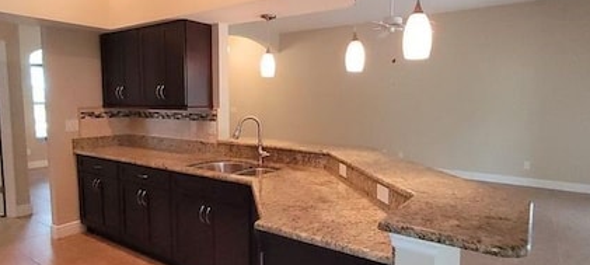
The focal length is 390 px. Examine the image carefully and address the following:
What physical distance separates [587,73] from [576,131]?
32.3 inches

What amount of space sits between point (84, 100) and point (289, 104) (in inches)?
188

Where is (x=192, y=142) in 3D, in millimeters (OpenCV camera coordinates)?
(-1000, 99, 3795)

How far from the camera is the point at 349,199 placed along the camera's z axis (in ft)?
6.85

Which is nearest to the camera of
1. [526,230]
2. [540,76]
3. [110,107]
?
[526,230]

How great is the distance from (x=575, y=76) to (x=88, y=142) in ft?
21.0

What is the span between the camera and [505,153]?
20.5 ft

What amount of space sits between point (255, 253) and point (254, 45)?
19.6ft

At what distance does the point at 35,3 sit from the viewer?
3096 millimetres

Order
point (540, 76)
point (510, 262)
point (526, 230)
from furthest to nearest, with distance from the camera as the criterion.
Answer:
1. point (540, 76)
2. point (510, 262)
3. point (526, 230)

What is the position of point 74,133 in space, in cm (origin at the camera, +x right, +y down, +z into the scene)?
(-221, 2, 389)

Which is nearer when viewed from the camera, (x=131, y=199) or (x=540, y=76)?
(x=131, y=199)

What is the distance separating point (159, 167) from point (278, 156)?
0.96 meters

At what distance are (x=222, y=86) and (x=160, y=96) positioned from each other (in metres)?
0.56

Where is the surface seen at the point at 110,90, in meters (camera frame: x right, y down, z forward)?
(-1.90, -0.43, 4.01)

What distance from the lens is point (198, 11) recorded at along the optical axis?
119 inches

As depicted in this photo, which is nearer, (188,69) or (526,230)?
(526,230)

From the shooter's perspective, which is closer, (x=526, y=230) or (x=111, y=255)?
(x=526, y=230)

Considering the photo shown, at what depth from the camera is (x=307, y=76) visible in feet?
26.3

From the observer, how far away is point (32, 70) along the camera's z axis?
25.7 feet

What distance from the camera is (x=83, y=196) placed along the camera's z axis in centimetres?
390

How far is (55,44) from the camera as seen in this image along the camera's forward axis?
3.68 meters

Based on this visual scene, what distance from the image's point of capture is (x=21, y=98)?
15.0 feet
